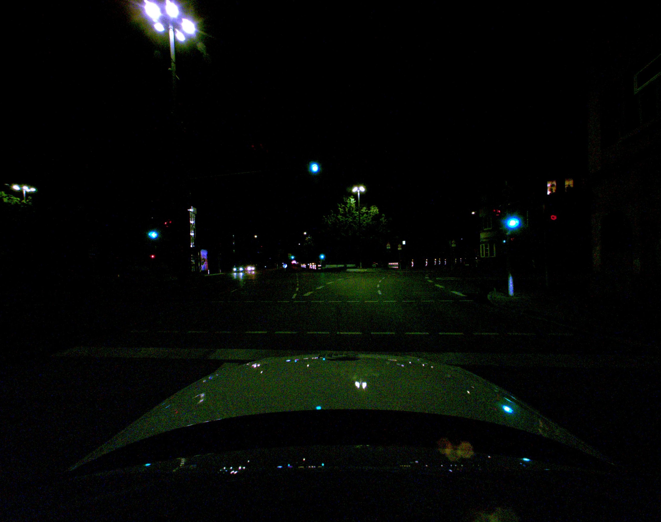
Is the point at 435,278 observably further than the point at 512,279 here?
Yes

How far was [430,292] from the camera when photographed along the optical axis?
11.2 meters

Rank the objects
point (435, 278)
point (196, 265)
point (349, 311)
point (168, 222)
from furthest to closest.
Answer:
1. point (168, 222)
2. point (196, 265)
3. point (435, 278)
4. point (349, 311)

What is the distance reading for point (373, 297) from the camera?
34.0 ft

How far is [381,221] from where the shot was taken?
4278 cm

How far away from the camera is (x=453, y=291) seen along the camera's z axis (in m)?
11.3

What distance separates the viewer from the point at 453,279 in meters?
17.1

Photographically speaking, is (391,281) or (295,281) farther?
(295,281)

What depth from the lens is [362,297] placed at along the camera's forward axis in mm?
10316

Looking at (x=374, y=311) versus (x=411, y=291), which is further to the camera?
(x=411, y=291)

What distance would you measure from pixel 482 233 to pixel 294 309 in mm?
28787

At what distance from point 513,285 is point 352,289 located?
327 inches

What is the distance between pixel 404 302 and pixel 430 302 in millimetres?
870

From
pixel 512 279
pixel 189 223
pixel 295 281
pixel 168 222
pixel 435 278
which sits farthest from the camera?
pixel 189 223

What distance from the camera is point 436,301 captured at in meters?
8.99

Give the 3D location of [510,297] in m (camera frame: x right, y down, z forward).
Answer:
(6.41, 1.36, 9.05)

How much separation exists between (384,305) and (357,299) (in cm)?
169

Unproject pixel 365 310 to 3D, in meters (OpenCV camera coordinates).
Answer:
(0.95, 1.54, 7.64)

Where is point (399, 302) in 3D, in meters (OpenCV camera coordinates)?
(2.34, 1.54, 9.04)

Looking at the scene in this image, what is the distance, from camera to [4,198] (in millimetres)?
28429

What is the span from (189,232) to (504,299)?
7447 centimetres

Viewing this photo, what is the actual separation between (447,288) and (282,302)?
840 centimetres

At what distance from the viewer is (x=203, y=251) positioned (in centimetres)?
4056
